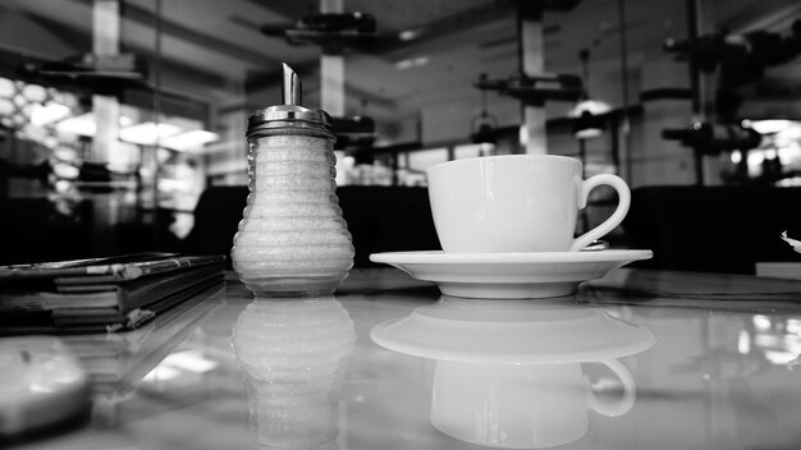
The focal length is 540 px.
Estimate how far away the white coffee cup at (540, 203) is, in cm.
46.3
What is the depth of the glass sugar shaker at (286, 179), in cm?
44.1
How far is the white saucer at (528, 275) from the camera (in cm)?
41.1
